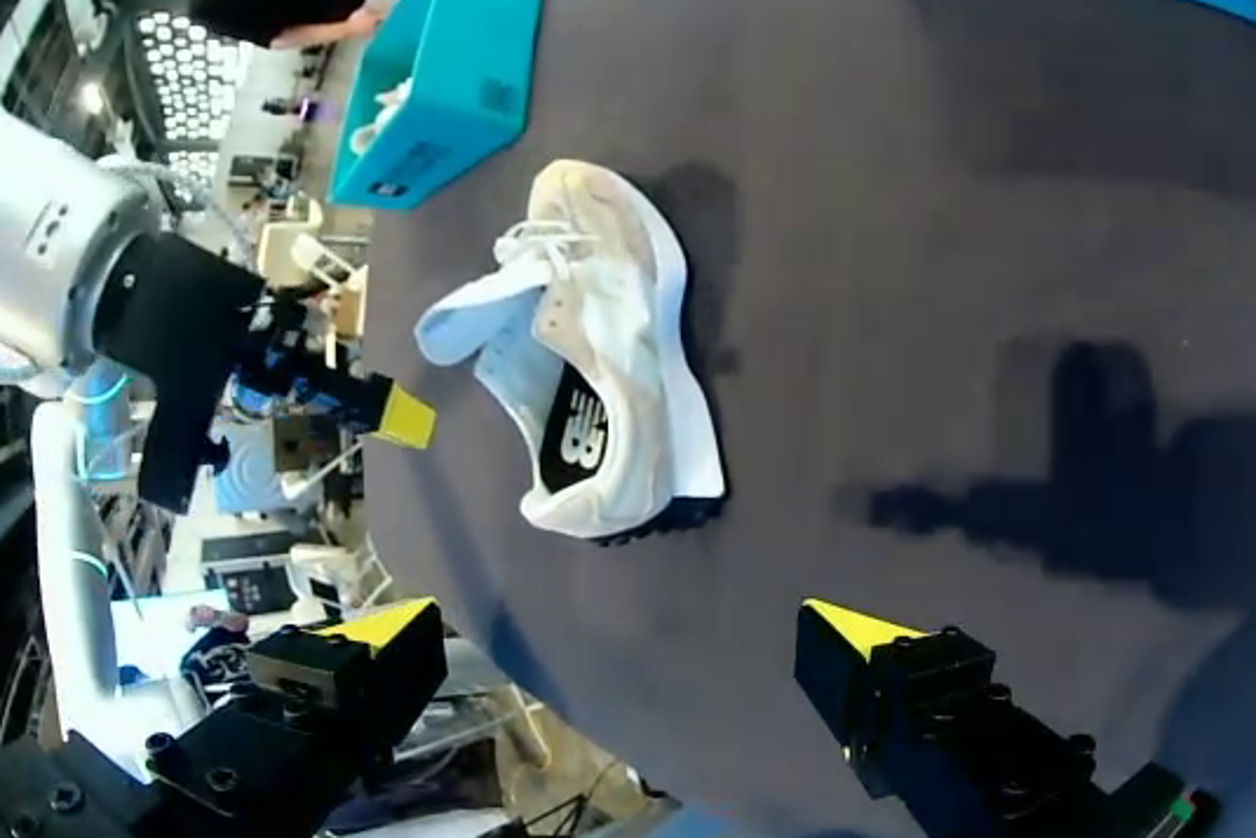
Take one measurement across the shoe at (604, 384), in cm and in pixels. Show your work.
Real size ≈ 23.8 cm
Edges: (509, 231), (688, 517)
Size in pixels = √((688 − 509)² + (517 − 231)²) = 337 px
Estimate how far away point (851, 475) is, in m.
0.259
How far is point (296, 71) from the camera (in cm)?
472.3
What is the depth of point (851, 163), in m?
0.238
